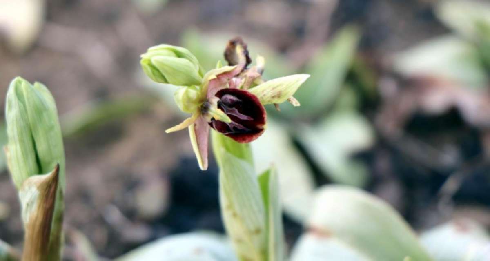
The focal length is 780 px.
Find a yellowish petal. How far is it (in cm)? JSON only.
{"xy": [183, 123], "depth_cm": 15.7}
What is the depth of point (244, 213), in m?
0.19
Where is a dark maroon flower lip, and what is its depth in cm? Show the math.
Pixel: (240, 115)
Edge pixels: (223, 89), (255, 139)
Size in the image = sqrt((255 - 223)^2 + (139 - 89)^2) = 59 px
True size: about 1.2 cm
Distance = focal length * true size / size in the image = 780 * 1.2 / 59 = 15.9 cm
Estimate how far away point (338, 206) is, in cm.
22.5
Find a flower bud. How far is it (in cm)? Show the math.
Pixel: (32, 132)
Edge pixels: (25, 80), (37, 173)
Size in the image = sqrt((37 - 25)^2 + (173 - 80)^2) = 94 px
True size: about 2.1 cm
Distance = focal length * true size / size in the image = 780 * 2.1 / 94 = 17.4 cm
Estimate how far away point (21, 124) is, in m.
0.17
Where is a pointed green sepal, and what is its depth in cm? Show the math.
Pixel: (279, 89)
Edge pixels: (257, 96), (309, 76)
Size in the image = sqrt((309 - 257)^2 + (96 - 76)^2) = 56 px
True size: about 1.1 cm
Distance = focal length * true size / size in the image = 780 * 1.1 / 56 = 15.3 cm
